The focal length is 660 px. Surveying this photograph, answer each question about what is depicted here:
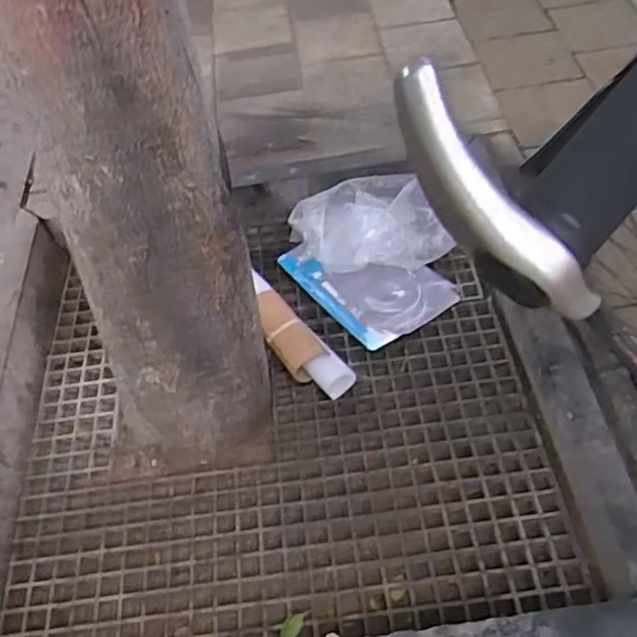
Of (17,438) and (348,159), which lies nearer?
(17,438)

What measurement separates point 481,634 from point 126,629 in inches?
21.96

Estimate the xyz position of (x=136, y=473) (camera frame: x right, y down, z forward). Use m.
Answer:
(-0.341, 0.290, 1.230)

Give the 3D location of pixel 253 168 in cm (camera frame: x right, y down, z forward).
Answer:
(-16.1, -36.9, 161.3)

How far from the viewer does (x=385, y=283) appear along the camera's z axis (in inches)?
55.29

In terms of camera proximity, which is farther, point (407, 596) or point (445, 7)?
point (445, 7)

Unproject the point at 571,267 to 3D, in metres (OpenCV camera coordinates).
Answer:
(0.077, -0.016, 0.200)

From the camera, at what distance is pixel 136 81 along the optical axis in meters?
0.743

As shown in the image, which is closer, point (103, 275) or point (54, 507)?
point (103, 275)

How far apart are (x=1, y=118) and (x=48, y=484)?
1.091 meters

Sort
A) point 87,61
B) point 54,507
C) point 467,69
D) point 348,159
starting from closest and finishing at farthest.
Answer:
point 87,61, point 54,507, point 348,159, point 467,69

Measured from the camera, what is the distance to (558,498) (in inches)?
43.66

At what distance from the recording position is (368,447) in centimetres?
121.3

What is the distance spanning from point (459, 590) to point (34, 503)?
76.9 centimetres

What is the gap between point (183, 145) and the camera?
81.3cm

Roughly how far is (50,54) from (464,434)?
2.963 ft

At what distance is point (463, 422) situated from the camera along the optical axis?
48.30 inches

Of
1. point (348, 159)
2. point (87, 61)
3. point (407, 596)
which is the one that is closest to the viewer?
point (87, 61)

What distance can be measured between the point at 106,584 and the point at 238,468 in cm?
29.1

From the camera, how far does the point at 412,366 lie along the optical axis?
4.318ft

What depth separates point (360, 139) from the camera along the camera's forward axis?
5.433 ft

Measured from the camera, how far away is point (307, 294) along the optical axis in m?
1.445

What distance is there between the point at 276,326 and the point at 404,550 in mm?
475
